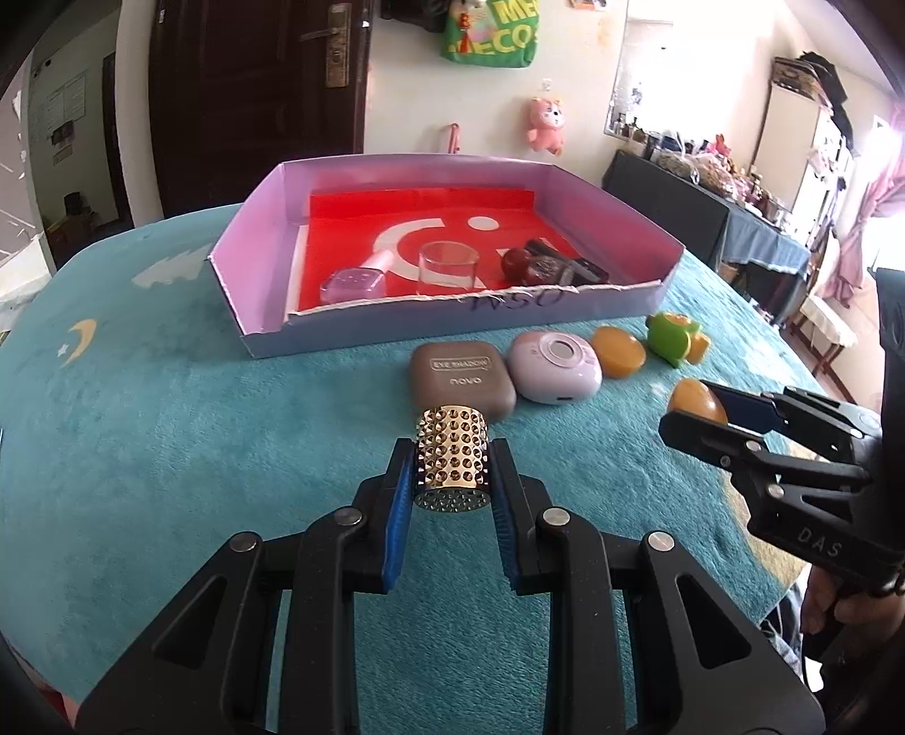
If the image were cropped to keep only x >= width / 2, would the part of the pink box at <253, 256> be cut out?
[A] yes [B] no
A
A rangefinder aimed at the green toy at <677, 338> accidentally measured the gold studded cylinder at <451, 483> instead. Is the resulting reading for the green toy at <677, 338> too low or too high?
[A] too low [B] too high
A
If this photo were cropped to just its left half, would most of the green toy at <677, 338> survive the crop?
[A] no [B] yes
A
